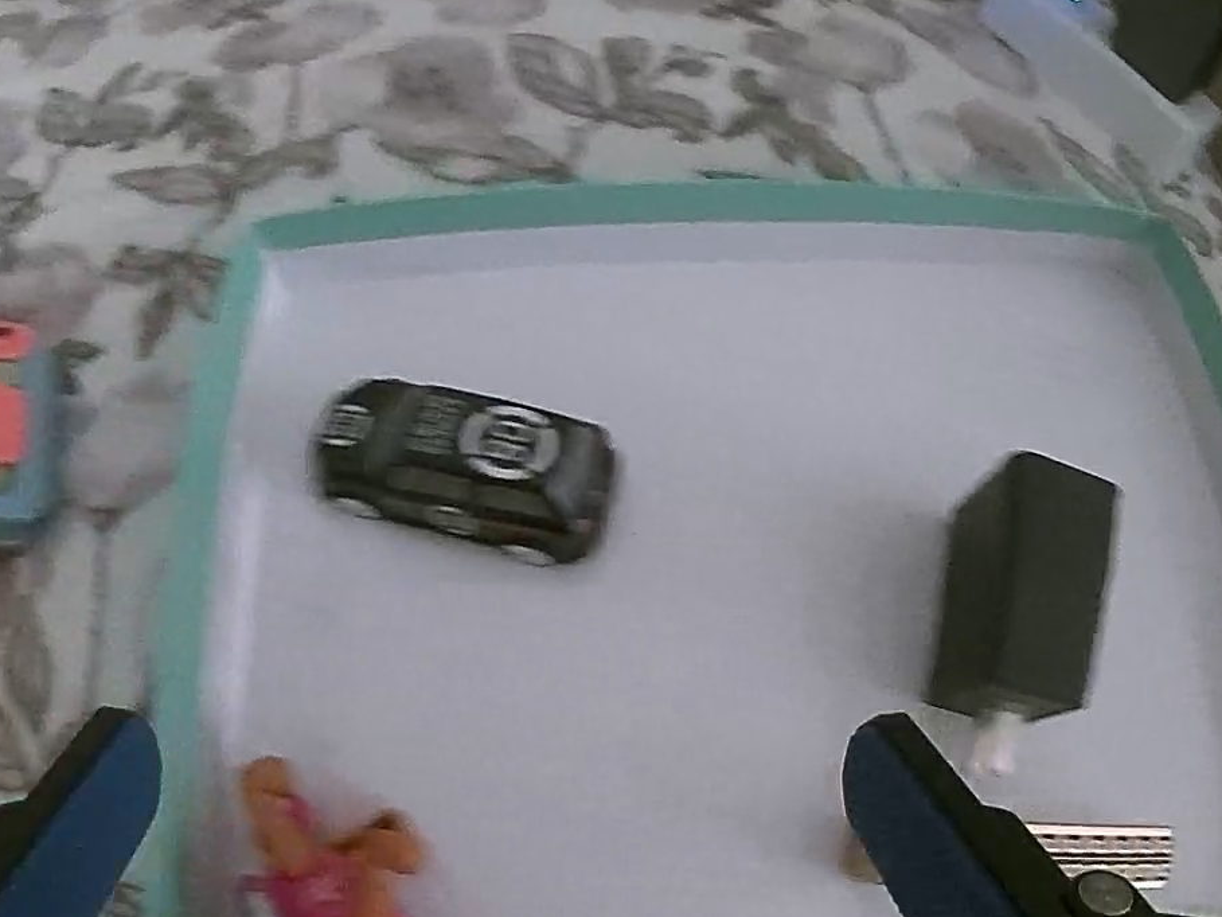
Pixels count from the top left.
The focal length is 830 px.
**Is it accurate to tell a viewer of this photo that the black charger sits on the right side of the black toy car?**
yes

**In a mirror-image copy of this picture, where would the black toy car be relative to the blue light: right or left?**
right

